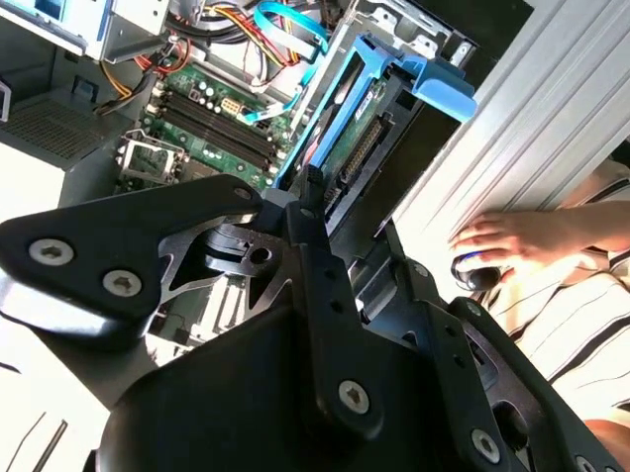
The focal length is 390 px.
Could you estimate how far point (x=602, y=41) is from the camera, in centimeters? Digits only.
41.9

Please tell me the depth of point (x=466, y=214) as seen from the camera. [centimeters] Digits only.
53.1

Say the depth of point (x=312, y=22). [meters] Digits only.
0.316

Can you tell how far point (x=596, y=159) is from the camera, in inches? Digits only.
19.1

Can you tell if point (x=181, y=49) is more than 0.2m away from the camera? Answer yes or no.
Yes.

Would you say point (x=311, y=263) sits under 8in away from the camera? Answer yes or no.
Yes.

